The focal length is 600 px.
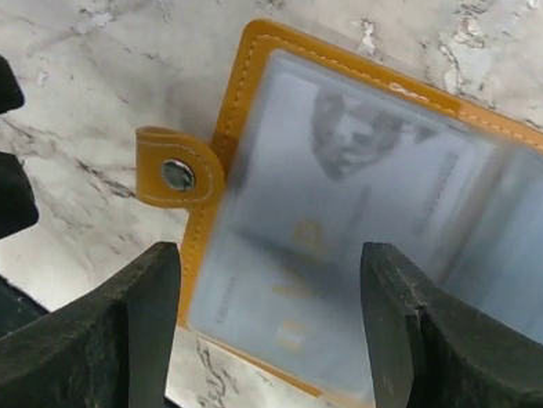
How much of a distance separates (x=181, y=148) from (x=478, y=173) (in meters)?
0.078

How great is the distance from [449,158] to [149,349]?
0.088m

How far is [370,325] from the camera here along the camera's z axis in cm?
14.0

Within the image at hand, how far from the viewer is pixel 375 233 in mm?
168

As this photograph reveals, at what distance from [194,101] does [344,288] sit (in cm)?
7.1

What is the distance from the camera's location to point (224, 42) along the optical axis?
0.551 feet

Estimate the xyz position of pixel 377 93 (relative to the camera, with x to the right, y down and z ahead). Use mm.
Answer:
(28, -29, 155)

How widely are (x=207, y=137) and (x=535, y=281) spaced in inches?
3.96

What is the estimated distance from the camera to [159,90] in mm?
182

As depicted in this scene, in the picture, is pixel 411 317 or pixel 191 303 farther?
pixel 191 303

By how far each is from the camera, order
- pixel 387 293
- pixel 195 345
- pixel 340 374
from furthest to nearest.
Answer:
pixel 195 345, pixel 340 374, pixel 387 293

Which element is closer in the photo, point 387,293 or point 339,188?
point 387,293

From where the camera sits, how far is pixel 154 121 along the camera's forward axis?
186 mm

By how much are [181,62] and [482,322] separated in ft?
0.390

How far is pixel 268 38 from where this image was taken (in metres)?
0.161

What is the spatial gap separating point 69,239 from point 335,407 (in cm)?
10.9

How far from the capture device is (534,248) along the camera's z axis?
0.152 metres

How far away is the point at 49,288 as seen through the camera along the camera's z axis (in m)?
0.231

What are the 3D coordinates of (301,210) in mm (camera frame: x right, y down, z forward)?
(9, 2, 168)

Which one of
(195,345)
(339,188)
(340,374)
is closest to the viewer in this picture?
(339,188)

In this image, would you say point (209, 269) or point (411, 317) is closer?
point (411, 317)

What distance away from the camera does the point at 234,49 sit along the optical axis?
0.168m

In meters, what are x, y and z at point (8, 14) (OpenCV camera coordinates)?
(-0.085, -0.062, 0.195)
